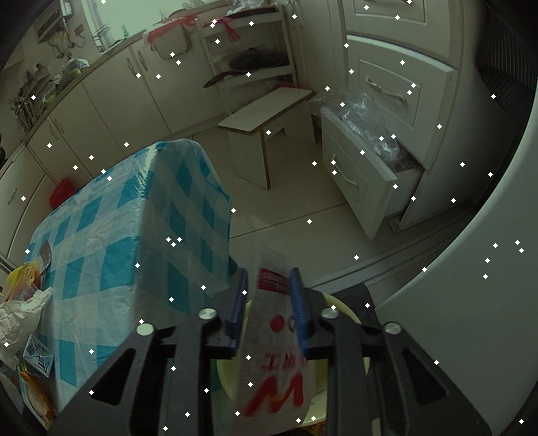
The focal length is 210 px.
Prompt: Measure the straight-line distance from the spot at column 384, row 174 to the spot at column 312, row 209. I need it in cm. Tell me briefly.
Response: Around 35 cm.

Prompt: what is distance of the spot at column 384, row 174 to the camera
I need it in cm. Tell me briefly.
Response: Roughly 34 cm.

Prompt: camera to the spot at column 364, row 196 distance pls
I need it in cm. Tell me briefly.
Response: 45 cm or so.

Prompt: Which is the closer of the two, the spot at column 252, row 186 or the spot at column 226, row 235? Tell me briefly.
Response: That would be the spot at column 226, row 235.

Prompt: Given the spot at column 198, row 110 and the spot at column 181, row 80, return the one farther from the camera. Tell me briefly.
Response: The spot at column 198, row 110 lies farther out.

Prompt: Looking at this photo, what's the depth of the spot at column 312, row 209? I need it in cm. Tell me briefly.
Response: Looks like 68 cm.

